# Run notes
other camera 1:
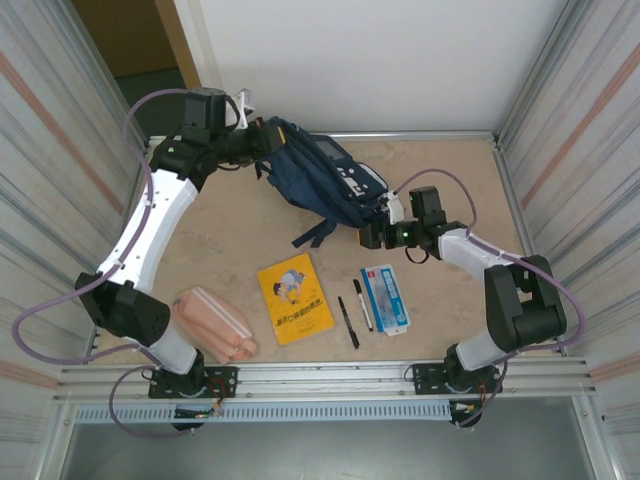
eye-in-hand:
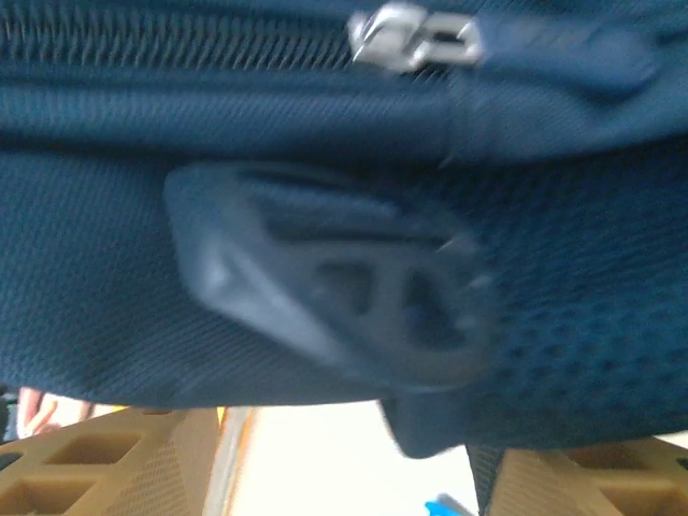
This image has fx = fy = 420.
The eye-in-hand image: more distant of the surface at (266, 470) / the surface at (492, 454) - The surface at (266, 470)
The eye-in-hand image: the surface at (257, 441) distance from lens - 23.8 cm
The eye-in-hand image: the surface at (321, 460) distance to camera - 20.8 cm
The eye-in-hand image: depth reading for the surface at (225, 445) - 24.6 cm
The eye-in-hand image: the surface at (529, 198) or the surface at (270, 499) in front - The surface at (529, 198)
